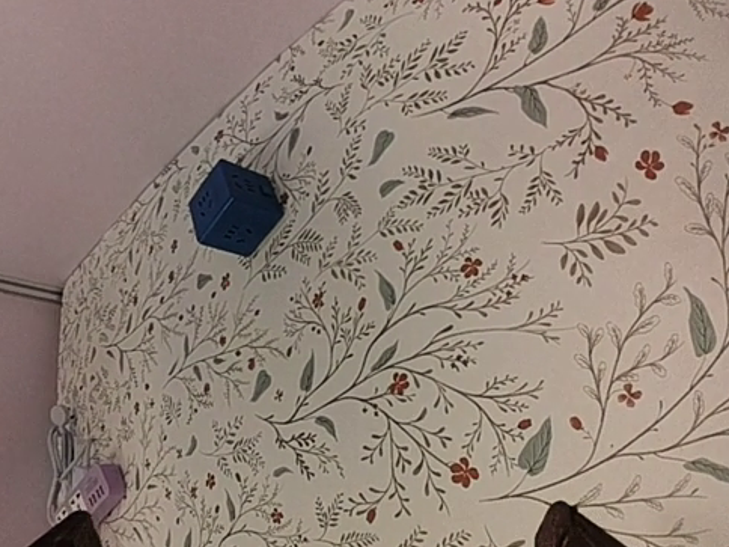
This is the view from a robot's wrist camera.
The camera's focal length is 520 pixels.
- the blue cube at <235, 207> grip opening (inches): 3.1
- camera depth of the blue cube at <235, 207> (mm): 436
